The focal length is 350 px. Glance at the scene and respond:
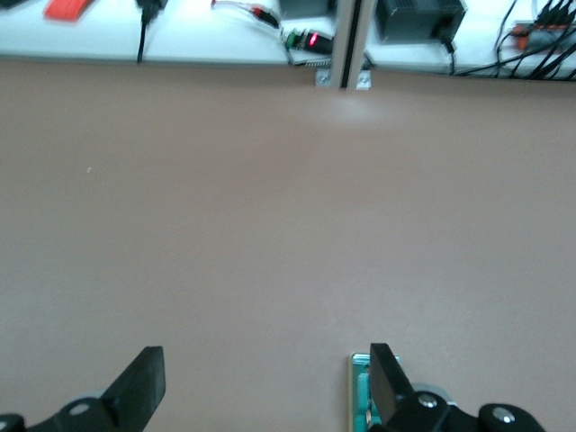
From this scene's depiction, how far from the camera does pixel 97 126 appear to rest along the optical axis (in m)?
0.46

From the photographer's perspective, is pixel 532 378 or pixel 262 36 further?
pixel 262 36

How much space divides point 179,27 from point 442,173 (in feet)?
1.52

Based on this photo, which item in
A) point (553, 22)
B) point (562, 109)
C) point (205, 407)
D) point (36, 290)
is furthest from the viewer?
point (553, 22)

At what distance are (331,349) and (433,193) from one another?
0.731 feet

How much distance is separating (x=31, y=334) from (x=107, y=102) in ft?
1.02

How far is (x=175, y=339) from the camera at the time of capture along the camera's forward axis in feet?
1.14

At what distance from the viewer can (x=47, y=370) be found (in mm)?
334

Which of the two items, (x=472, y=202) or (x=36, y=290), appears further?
(x=472, y=202)

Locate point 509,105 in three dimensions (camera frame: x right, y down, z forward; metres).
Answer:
(0.307, -0.160, 0.485)

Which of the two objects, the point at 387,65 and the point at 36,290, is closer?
the point at 36,290

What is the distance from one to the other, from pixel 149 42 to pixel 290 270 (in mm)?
431

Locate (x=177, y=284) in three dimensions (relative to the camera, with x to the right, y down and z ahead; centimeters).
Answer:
(-12.1, 6.9, 37.1)

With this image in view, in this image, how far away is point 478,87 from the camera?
19.66 inches

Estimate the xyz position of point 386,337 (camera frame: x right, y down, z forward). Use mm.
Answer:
(96, 118, 350)

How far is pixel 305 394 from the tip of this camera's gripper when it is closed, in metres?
0.19

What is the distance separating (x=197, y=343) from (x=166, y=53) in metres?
0.43

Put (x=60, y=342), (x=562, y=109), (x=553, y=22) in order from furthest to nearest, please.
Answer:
1. (x=553, y=22)
2. (x=562, y=109)
3. (x=60, y=342)

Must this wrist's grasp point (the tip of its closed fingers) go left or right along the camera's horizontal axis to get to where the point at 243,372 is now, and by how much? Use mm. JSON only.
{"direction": "left", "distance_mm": 35}

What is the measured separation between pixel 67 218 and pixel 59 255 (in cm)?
4.6

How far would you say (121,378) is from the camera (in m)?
0.12

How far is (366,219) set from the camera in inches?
16.01

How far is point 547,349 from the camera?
346mm

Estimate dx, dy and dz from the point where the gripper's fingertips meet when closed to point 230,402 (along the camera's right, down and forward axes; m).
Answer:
(-0.046, 0.109, 0.160)

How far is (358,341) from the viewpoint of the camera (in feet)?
1.14

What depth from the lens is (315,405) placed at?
323 millimetres

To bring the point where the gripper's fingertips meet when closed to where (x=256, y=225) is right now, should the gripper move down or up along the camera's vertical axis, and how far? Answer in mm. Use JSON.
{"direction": "up", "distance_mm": 56}
